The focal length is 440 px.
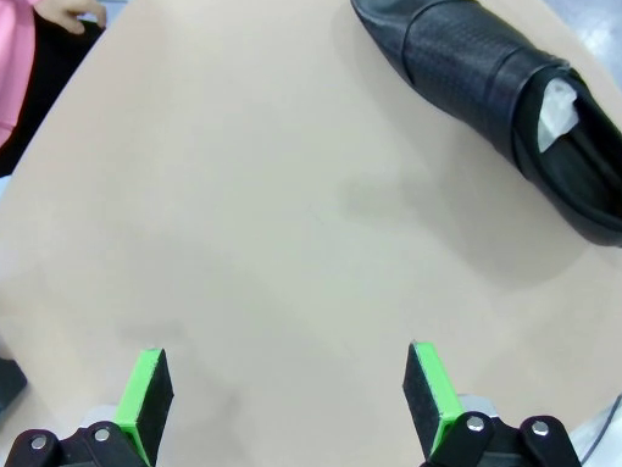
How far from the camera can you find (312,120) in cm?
35.6

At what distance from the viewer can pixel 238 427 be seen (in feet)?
1.36

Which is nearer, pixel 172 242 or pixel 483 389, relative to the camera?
pixel 483 389

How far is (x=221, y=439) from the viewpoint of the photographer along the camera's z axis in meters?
0.42

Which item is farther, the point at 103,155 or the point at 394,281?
the point at 103,155

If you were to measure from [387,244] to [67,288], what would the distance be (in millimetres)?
356

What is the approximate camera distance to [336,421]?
0.39 metres

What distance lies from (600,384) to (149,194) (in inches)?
18.01

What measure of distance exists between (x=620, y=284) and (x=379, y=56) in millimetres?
277

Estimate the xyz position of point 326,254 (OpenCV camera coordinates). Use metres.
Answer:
(0.013, 0.017, 0.369)

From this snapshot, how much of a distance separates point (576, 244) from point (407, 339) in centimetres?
16.2

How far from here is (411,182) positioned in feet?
1.13

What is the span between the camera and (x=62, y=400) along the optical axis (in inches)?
19.02

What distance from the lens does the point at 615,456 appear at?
38.7cm

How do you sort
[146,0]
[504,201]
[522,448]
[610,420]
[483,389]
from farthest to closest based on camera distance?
[610,420], [146,0], [483,389], [504,201], [522,448]

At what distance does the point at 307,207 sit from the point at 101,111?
0.24m

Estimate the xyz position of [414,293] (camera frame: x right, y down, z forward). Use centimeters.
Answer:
(8.5, 4.9, 35.4)

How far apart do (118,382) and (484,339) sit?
1.264ft

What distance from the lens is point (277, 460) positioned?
16.12 inches

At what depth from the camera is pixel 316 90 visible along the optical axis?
1.154 feet

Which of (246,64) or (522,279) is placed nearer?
(522,279)

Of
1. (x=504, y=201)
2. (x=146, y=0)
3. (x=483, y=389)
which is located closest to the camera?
(x=504, y=201)

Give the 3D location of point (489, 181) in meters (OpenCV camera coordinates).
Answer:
(0.141, -0.041, 0.327)
